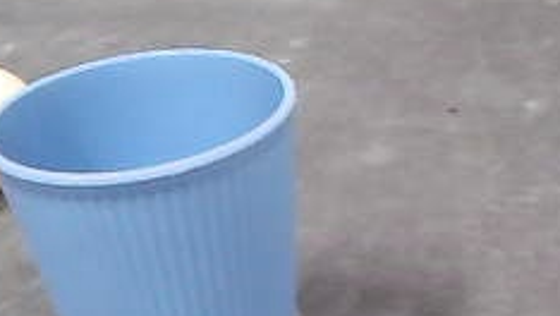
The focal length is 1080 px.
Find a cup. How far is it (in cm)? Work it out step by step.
Position in the image: (142, 228)
Edges: (36, 265), (294, 261)
Span in pixels = √((294 − 36)² + (265 − 261)²) = 258 px
True span ≈ 6.8 cm
Distance from the camera = focal length × true span / span in pixels = 1080 × 6.8 / 258 = 28.5 cm
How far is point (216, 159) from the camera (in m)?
0.256
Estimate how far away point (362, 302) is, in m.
0.388
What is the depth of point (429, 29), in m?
0.611
